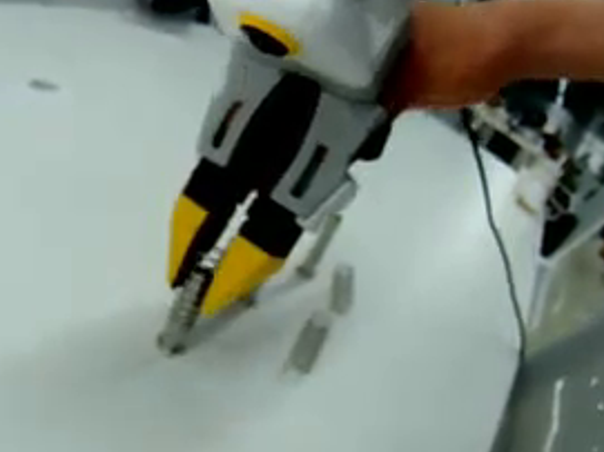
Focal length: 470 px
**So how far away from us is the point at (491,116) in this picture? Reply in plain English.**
537cm from the camera.

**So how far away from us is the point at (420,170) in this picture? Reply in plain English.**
91cm from the camera.

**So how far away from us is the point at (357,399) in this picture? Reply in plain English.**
30cm from the camera.

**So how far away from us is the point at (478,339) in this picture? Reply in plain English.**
44cm from the camera.

